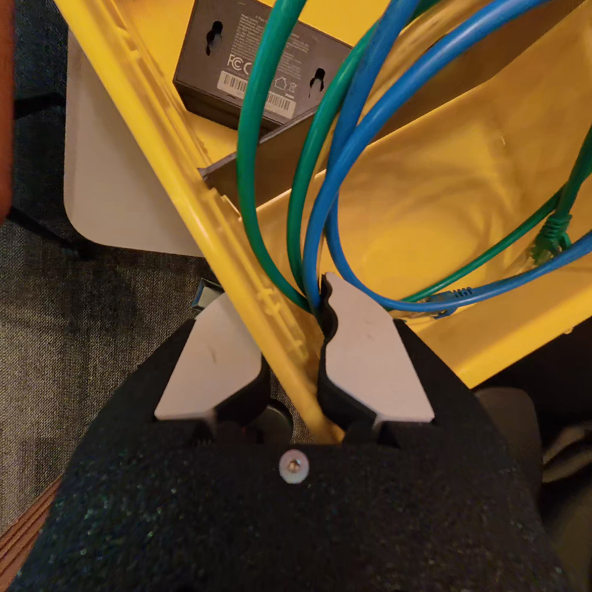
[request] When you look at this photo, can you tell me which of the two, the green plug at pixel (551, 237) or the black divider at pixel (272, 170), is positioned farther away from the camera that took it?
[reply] The green plug
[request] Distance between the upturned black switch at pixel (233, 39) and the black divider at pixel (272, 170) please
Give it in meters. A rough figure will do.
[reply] 0.07m
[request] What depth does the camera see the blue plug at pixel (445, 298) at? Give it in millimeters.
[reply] 165mm
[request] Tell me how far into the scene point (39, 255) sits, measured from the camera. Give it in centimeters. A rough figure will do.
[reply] 78cm
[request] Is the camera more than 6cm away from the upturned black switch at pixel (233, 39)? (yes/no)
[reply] Yes
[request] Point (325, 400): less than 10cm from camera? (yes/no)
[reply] Yes
